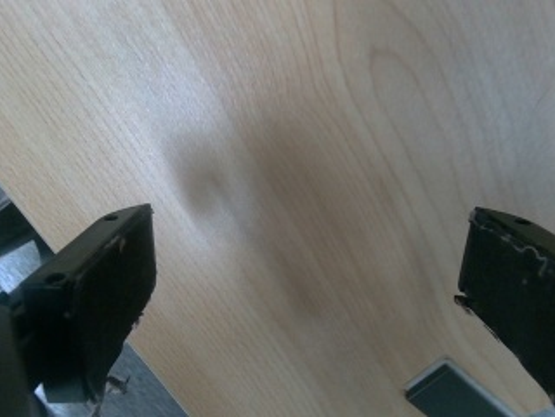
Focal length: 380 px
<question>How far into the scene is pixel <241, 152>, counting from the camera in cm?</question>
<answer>Roughly 12.2 centimeters</answer>
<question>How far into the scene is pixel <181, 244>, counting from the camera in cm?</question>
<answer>Roughly 13.3 centimeters</answer>
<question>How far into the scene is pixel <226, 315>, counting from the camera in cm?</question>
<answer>Roughly 14.2 centimeters</answer>
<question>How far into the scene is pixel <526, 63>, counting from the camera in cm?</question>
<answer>Roughly 11.1 centimeters</answer>
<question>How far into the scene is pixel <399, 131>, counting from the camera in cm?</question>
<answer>Roughly 11.8 centimeters</answer>
